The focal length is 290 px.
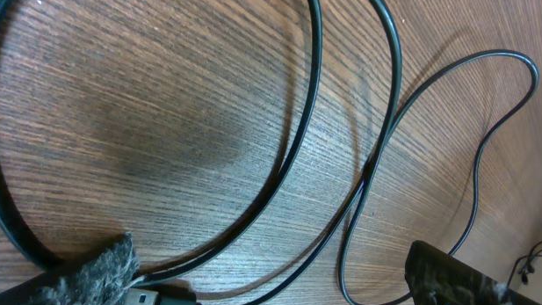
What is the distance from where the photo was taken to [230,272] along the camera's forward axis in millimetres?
130

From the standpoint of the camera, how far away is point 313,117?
0.12 meters

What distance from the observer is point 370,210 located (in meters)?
0.18

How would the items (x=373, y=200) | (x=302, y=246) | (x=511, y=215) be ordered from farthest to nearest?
(x=511, y=215) → (x=373, y=200) → (x=302, y=246)

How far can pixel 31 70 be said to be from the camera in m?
0.07

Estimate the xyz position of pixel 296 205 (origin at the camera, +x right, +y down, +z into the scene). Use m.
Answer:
(0.012, 0.026, 0.138)

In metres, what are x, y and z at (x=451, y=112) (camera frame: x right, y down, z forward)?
(0.122, -0.027, 0.190)

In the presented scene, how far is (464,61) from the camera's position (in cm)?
17.5

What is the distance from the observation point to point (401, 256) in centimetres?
23.0

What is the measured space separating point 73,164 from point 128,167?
0.57 inches

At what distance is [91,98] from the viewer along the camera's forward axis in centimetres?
7.8

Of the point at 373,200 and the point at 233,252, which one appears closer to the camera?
the point at 233,252

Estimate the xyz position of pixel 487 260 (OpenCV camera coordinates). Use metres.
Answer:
(0.311, 0.155, 0.402)

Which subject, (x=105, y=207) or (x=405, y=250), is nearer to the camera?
(x=105, y=207)

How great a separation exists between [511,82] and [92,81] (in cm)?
29.1

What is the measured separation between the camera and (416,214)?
0.712 feet

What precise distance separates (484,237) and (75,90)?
44.0cm

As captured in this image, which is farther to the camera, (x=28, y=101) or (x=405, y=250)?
(x=405, y=250)

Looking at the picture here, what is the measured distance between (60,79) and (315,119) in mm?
91

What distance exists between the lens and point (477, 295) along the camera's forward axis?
0.210 feet

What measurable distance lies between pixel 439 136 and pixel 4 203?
22.2 cm

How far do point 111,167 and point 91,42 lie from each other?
3.6cm

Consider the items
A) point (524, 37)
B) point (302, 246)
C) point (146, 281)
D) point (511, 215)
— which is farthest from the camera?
point (511, 215)
